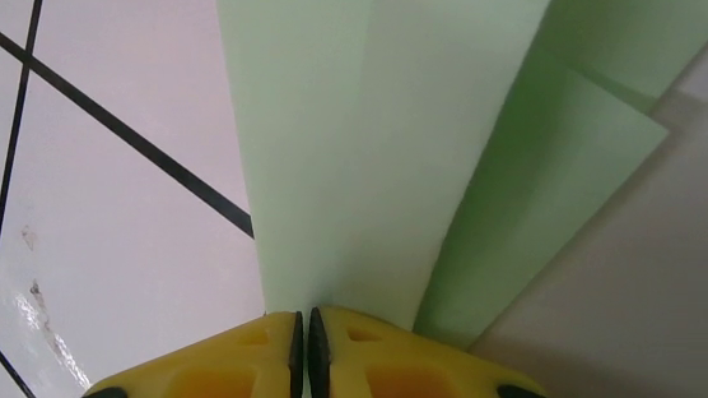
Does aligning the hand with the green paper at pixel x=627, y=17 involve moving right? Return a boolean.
True
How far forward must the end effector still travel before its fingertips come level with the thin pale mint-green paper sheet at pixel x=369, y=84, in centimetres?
1.1 centimetres.
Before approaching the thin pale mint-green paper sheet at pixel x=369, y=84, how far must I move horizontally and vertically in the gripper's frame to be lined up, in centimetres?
Right: 0.9 centimetres, then up: 4.5 centimetres.
